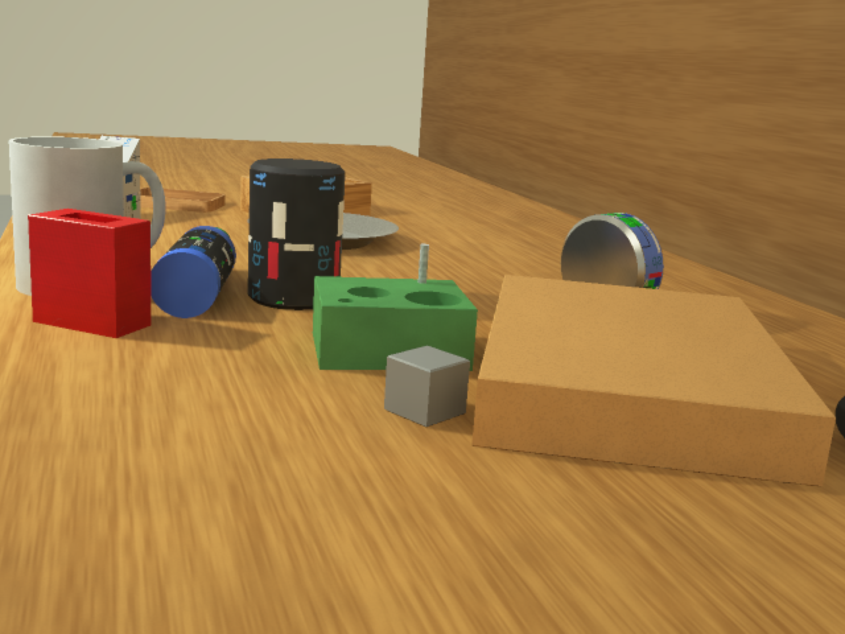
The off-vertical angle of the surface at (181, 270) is 0 degrees.
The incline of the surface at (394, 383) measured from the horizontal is 90 degrees.
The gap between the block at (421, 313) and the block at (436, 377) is 2.0 inches.
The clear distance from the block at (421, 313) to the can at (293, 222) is 2.3 inches.
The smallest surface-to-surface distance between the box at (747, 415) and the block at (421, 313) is 0.4 inches.
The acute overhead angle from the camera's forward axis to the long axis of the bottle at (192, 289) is 5 degrees.
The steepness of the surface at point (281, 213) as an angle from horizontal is 90 degrees.
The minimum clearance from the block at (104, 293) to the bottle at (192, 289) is 0.7 inches.
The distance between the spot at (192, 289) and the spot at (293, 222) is 3.6 inches.
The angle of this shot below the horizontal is 15 degrees.
